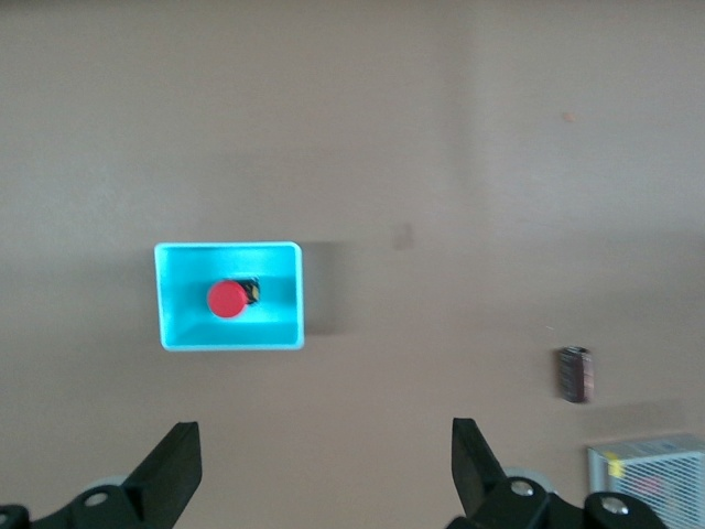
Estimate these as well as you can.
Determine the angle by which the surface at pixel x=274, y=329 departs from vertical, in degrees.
about 8 degrees
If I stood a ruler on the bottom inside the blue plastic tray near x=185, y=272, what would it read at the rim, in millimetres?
about 68 mm
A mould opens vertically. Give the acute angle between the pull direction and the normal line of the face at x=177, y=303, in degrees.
about 85 degrees
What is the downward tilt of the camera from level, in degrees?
about 84 degrees
